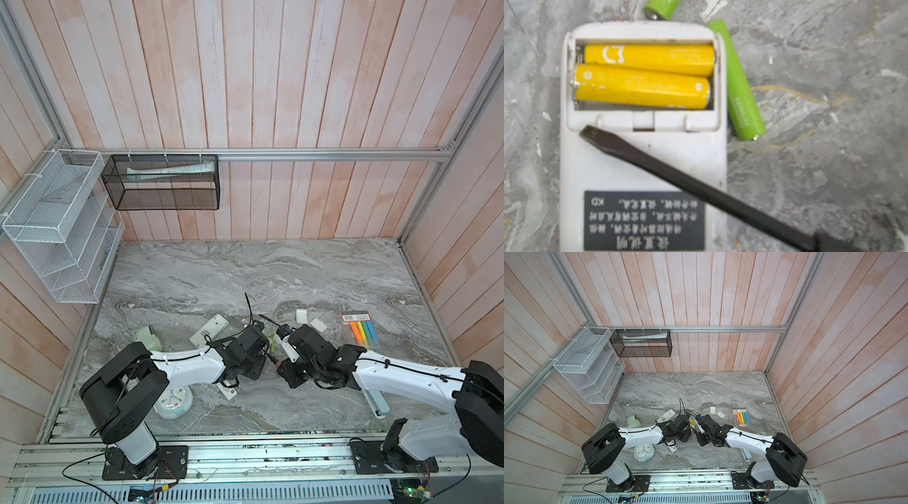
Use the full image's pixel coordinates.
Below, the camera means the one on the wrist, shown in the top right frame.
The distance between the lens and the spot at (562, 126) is 0.08 m.
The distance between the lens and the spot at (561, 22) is 0.09 m.
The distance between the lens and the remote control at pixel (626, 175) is 0.08 m.
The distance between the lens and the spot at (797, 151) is 0.12 m.
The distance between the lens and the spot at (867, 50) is 0.13 m.
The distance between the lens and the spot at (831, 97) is 0.13 m.
